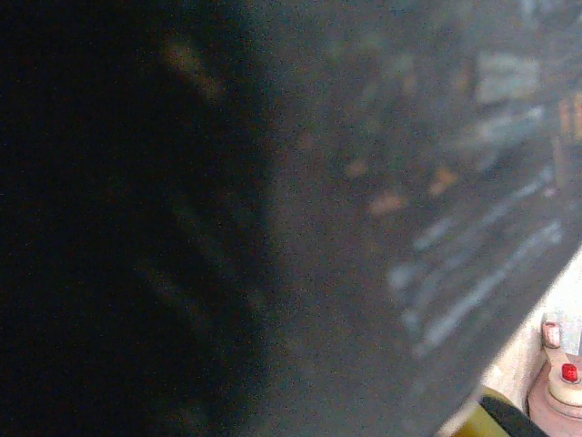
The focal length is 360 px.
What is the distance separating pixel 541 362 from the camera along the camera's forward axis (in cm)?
30.1

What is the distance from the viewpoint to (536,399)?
0.28 meters

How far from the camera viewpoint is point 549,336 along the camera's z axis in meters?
0.29

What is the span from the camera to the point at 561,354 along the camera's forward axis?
28.4 centimetres

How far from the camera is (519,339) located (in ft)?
0.88

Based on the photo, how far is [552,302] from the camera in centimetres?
31.7
